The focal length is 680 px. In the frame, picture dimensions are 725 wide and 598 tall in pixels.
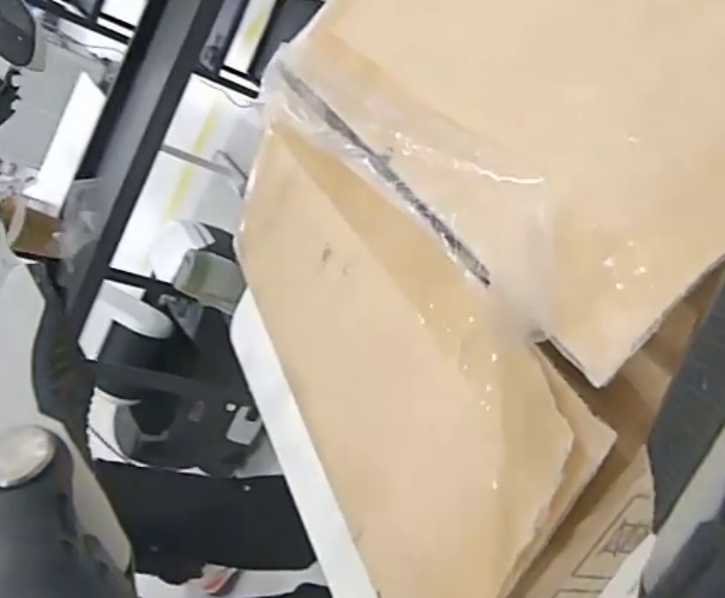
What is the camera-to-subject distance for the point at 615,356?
0.580ft

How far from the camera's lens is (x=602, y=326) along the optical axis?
185mm

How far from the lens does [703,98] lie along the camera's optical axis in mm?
186

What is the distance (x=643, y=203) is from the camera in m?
0.192

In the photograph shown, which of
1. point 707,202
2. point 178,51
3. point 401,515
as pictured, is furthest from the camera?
point 178,51

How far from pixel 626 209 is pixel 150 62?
0.861m

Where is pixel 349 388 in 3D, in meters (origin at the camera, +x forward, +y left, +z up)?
(0.304, 0.008, -0.041)

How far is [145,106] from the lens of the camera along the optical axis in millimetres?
830

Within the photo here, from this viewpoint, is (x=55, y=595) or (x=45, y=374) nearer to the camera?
(x=55, y=595)

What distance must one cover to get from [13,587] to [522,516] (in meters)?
0.161

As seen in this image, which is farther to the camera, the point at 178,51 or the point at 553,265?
the point at 178,51

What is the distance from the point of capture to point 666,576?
7.1 cm

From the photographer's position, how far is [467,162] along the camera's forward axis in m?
0.263

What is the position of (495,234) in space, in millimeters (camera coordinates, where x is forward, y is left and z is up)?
(239, -44, 19)

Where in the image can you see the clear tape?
(507, 215)

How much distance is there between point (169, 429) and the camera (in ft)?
4.690

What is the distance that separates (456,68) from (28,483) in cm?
25.4

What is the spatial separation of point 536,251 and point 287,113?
9.13 inches
